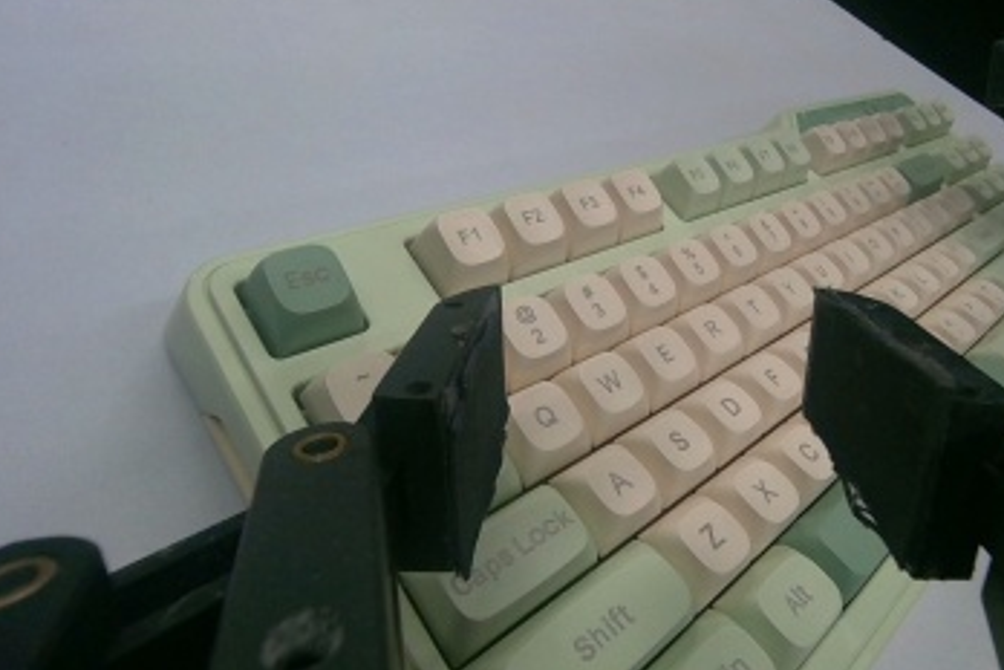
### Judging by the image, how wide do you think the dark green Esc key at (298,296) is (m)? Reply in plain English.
It measures about 0.020 meters.

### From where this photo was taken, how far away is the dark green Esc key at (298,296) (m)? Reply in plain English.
0.118 meters or so.

